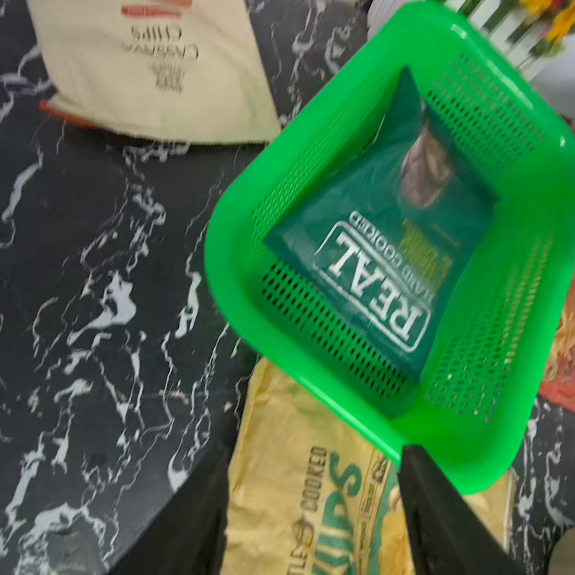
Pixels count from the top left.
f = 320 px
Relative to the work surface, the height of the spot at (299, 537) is 3.9cm.
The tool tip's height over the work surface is 19.0cm.
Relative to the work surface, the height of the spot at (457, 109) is 4.3cm.
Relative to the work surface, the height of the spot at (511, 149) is 5.2cm.
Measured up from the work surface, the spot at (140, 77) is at 1.8cm.
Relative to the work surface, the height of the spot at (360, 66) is 9.0cm.
